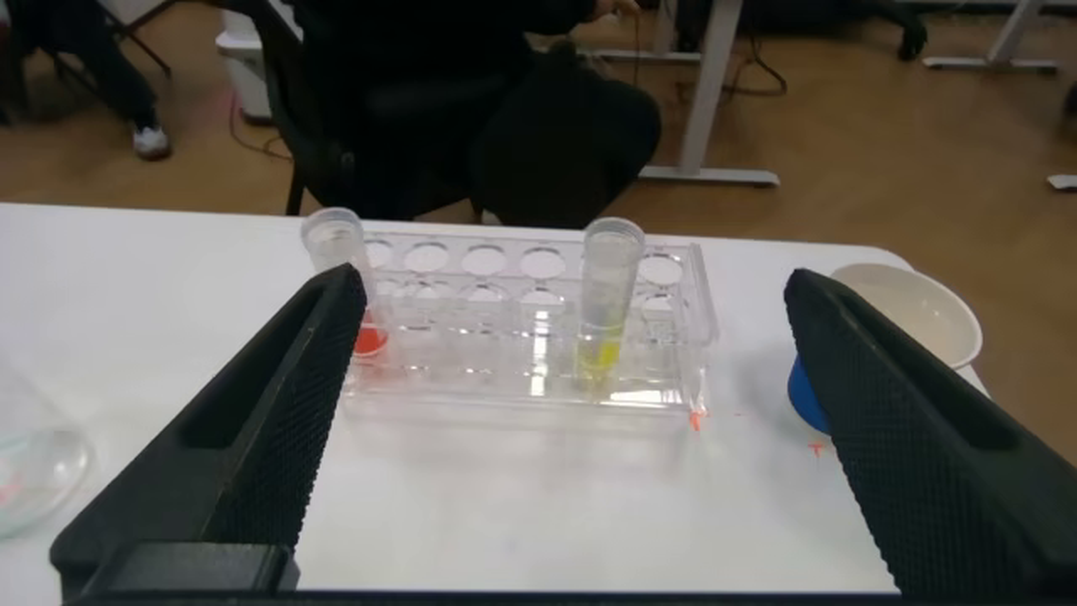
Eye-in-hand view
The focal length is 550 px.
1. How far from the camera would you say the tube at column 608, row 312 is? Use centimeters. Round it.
around 30 cm
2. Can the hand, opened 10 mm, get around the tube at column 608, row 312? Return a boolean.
false
